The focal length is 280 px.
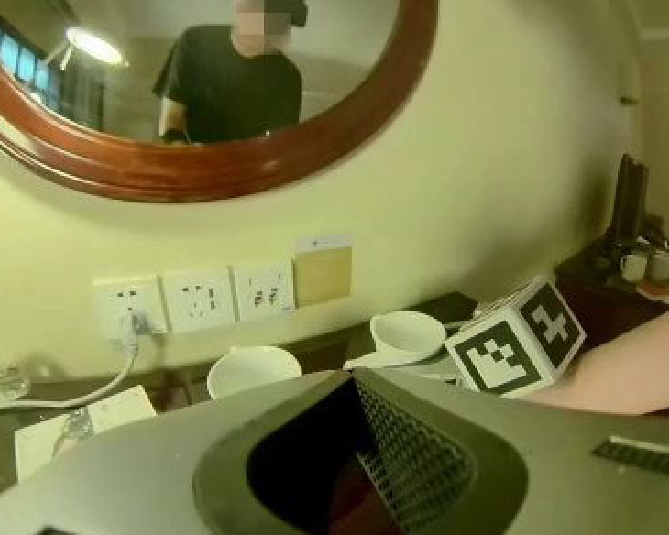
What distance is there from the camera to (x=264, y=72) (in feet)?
1.002

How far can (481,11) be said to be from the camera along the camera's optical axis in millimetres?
423

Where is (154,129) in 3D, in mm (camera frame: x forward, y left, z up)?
(273, 217, 158)

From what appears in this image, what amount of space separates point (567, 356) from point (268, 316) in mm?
381

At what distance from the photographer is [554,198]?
0.801m

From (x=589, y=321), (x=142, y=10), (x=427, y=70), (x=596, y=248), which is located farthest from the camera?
(x=596, y=248)

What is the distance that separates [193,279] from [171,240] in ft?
0.196

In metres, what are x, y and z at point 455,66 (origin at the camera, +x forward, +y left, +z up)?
(0.444, -0.246, 0.405)

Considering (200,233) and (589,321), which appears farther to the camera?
(589,321)

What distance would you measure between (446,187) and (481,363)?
1.410ft

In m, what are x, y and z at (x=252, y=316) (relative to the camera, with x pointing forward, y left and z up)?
(0.420, 0.126, -0.076)

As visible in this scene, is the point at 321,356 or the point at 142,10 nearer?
the point at 142,10

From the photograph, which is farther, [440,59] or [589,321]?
[589,321]

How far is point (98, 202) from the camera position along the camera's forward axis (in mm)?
282

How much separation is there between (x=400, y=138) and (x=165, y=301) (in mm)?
452

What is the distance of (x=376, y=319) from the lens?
332 millimetres

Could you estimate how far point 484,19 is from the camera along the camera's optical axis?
434 mm

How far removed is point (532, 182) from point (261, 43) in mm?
809

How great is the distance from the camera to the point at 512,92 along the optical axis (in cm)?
54.4

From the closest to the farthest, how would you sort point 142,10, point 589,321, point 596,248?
point 142,10
point 589,321
point 596,248

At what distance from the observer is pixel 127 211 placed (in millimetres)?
302

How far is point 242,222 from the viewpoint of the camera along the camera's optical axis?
375 millimetres

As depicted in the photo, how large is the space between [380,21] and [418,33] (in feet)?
0.273
